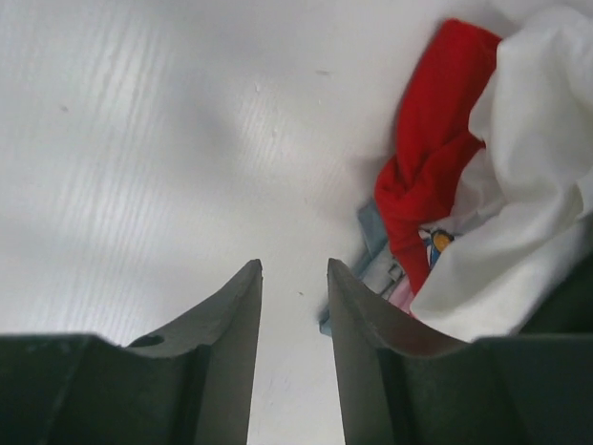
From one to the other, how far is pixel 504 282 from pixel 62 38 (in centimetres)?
26.3

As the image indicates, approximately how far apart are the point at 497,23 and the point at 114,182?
28.9 cm

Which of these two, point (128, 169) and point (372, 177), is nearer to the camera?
point (128, 169)

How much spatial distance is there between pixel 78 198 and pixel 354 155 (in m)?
0.189

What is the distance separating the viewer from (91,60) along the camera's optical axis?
0.209 m

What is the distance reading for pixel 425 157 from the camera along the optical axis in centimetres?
26.8

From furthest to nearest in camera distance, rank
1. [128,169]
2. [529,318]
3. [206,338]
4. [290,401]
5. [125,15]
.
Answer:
[290,401]
[128,169]
[125,15]
[529,318]
[206,338]

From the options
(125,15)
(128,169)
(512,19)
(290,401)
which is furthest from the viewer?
(290,401)

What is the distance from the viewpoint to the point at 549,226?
0.603 feet

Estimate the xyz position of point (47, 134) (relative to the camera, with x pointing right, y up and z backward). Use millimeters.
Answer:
(-146, 52, -217)

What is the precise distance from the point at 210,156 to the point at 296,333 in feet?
0.571

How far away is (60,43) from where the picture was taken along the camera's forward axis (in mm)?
202

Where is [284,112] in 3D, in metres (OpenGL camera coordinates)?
(-0.008, 0.074, -0.250)

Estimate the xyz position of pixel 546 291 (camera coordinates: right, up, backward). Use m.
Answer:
(0.121, -0.034, -0.178)

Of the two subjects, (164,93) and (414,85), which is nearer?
(164,93)

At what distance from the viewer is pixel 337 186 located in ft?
0.929

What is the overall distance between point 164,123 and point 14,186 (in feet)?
0.317

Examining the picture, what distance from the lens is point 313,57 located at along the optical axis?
0.241 meters

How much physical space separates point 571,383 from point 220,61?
0.775 feet

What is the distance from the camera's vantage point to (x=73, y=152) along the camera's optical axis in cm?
22.4

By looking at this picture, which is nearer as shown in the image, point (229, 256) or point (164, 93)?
point (164, 93)

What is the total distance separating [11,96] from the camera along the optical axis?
0.673ft

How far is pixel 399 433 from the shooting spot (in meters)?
0.061
